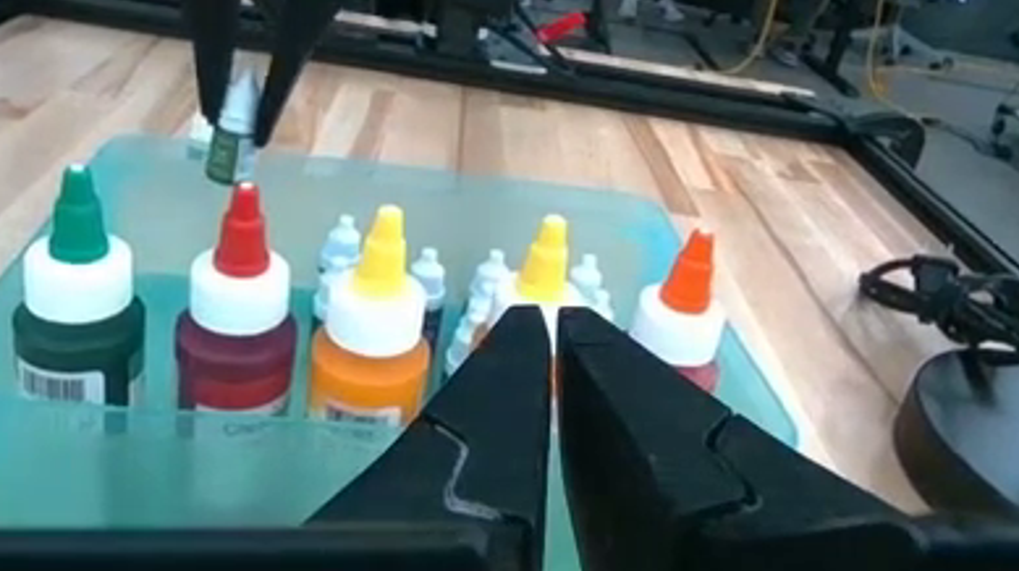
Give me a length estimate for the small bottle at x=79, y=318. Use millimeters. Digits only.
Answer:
61
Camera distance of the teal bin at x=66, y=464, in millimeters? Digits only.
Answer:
218
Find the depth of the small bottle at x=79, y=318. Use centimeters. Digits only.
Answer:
21.6
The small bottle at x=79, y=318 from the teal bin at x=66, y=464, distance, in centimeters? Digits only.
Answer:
3.9
